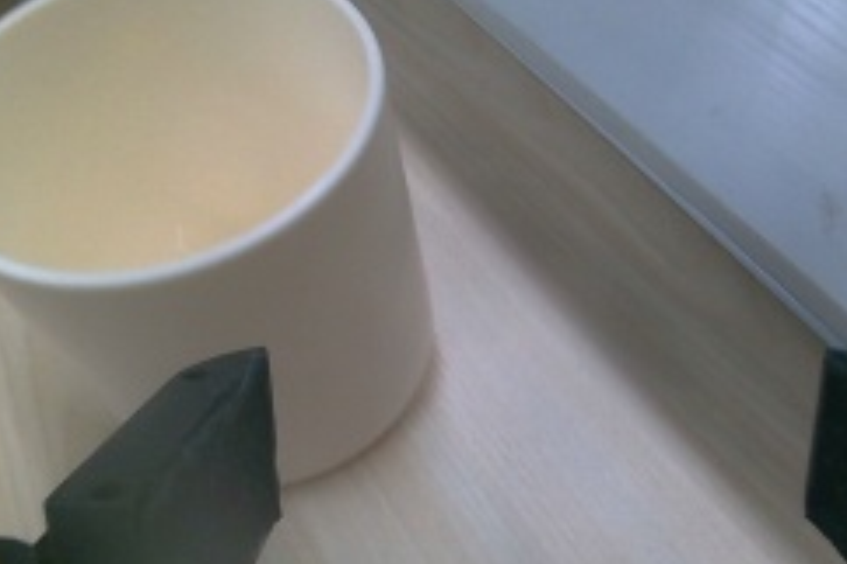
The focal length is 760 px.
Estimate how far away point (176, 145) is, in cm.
18.4
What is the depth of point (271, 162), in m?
0.196
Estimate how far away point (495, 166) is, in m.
0.242
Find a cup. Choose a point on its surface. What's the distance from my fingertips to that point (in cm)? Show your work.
Where the fingertips would meet: at (534, 390), depth ≈ 11.2 cm
Cup: at (159, 169), depth ≈ 18.6 cm
Ahead = object depth - fingertip depth = 18.6 - 11.2 = 7.4 cm
Right of the fingertips ≈ -8.6 cm
Down from the fingertips ≈ -5.0 cm
Total distance = √(ahead² + right² + down²) = √(7.4² + (-8.6)² + (-5.0)²) = 12.4 cm
